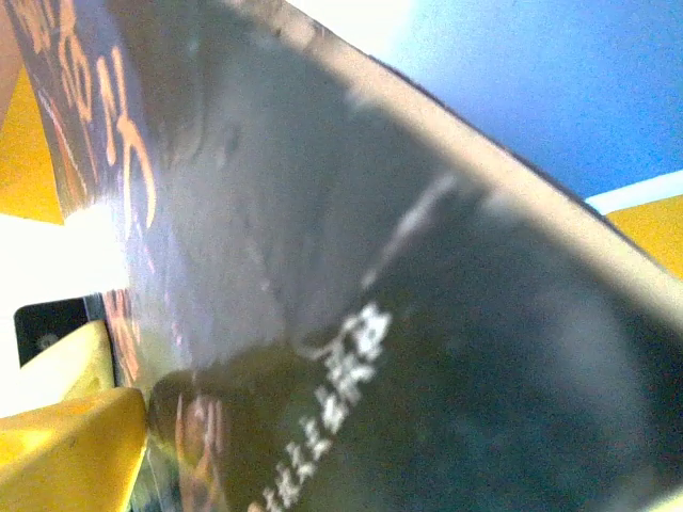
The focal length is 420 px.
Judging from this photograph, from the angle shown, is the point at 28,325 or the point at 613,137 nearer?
the point at 613,137

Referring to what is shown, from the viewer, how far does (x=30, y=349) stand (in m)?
0.195

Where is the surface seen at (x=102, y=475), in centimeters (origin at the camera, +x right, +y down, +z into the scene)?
(-4.6, 4.2, 7.8)

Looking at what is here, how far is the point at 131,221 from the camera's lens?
8.8cm

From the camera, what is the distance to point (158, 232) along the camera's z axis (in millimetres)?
78

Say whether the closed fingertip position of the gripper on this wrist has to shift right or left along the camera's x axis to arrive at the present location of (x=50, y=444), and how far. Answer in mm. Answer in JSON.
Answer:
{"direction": "left", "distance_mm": 47}

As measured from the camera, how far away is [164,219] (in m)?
0.075

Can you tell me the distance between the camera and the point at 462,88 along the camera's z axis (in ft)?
0.662

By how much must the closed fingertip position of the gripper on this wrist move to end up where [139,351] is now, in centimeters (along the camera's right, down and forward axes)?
(-4.9, -1.2, 0.4)

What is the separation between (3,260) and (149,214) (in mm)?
620

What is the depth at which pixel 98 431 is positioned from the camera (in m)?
0.076

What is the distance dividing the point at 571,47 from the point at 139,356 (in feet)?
0.530

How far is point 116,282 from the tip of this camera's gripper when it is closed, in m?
0.067

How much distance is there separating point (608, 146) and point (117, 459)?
0.144 meters

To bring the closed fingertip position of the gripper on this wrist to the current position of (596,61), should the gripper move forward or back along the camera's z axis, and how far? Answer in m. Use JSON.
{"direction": "forward", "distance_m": 0.035}

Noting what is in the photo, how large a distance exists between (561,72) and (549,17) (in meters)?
0.028

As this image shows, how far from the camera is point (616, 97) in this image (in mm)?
118

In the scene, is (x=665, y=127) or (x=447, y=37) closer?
(x=665, y=127)

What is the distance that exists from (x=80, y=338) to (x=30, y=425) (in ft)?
0.202

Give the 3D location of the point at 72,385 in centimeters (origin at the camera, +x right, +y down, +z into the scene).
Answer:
(-7.9, 3.8, 11.9)

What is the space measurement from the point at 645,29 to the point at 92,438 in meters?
0.164

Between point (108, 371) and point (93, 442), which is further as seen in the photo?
point (108, 371)

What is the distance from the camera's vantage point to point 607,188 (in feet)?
0.377

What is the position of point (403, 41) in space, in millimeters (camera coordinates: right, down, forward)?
(41, -150, 294)

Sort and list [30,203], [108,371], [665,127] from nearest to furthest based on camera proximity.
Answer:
1. [665,127]
2. [108,371]
3. [30,203]

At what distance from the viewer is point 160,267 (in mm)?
79

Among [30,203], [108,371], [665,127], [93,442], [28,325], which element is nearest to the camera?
[93,442]
